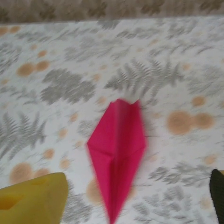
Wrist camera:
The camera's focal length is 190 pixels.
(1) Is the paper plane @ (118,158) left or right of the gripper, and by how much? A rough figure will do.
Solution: left 3 centimeters
